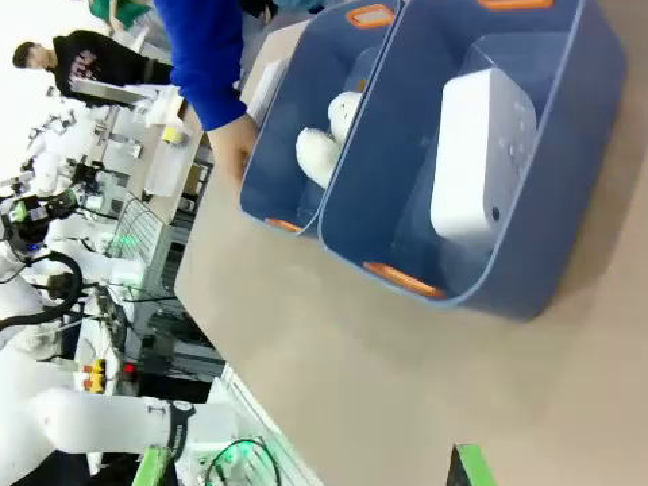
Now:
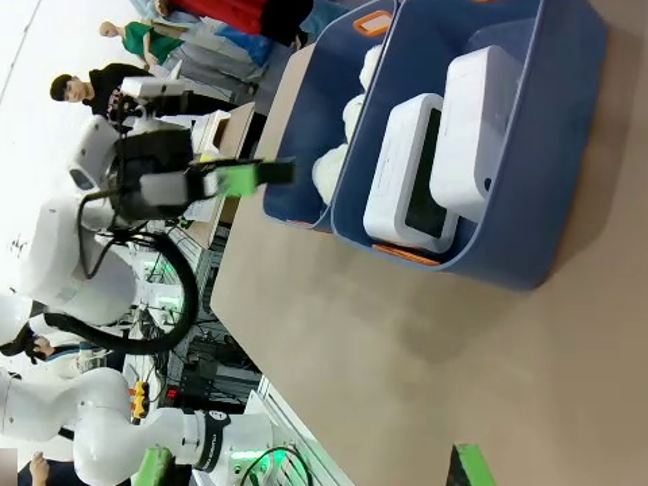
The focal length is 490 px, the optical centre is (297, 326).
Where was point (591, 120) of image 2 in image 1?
[601, 152]
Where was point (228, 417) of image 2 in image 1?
[193, 407]
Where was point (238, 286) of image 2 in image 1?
[205, 275]
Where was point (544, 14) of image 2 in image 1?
[572, 43]
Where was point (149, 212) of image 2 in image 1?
moved
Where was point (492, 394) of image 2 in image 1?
[480, 421]
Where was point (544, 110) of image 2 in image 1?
[561, 144]
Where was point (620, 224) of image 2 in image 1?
[623, 265]
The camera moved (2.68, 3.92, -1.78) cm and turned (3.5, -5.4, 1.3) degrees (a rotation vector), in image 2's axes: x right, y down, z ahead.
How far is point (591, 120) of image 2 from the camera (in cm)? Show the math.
Match in image 1: (601, 152)
Lens distortion: too large to triangulate
Estimated depth: about 30.3 cm
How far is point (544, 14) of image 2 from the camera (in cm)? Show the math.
Match in image 1: (572, 43)
Lens distortion: too large to triangulate
Estimated depth: about 24.8 cm
